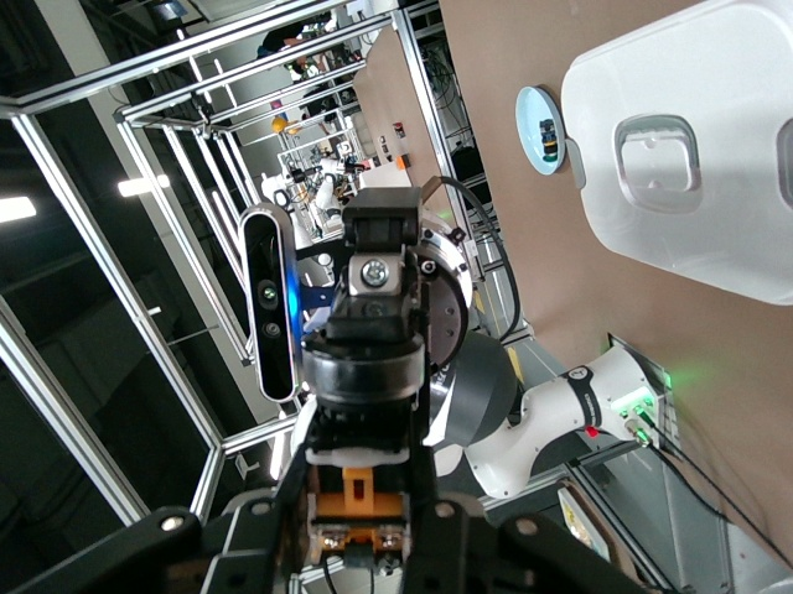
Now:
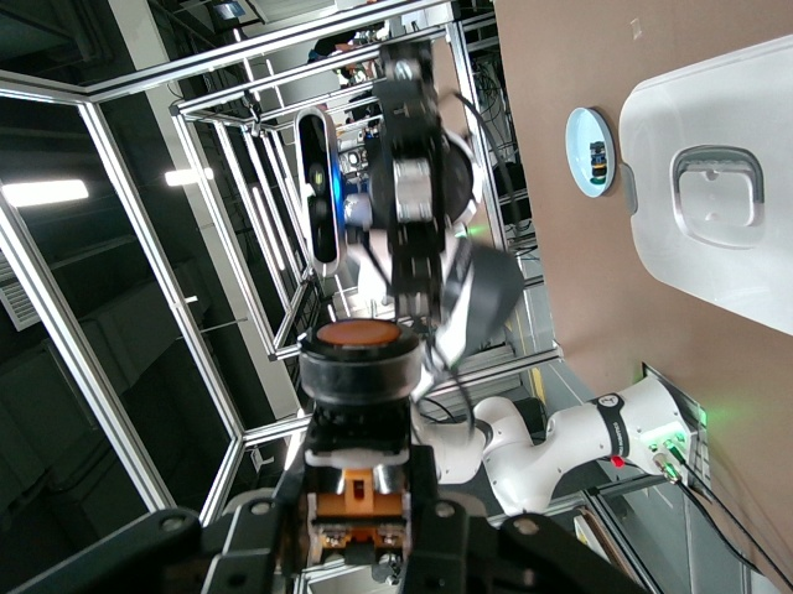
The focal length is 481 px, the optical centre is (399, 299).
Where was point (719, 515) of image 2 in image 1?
[690, 472]
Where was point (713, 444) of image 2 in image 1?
[679, 406]
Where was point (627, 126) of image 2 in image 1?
[569, 101]
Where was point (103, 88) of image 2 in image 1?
[38, 98]
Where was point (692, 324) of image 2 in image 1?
[650, 292]
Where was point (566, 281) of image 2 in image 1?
[530, 260]
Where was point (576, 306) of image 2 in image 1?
[542, 284]
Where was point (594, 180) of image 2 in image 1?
[546, 157]
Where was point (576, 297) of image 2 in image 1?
[541, 275]
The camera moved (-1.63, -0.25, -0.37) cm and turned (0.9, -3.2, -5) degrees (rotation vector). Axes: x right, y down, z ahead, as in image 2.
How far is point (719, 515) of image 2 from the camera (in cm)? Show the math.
Same point in image 1: (690, 472)
Lens distortion: small
Corrected for the turn = (690, 472) rotated by (-0.9, 3.2, 5) degrees = (713, 514)
Shift in x = 713 - 719 = -6 px, too small to triangulate
Estimated depth ≈ 91.2 cm
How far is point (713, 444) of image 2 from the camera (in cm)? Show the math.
Same point in image 1: (679, 406)
Lens distortion: small
Corrected for the turn = (679, 406) rotated by (-0.9, 3.2, 5) degrees = (706, 444)
Shift in x = 706 - 713 = -7 px, too small to triangulate
Estimated depth ≈ 86.7 cm
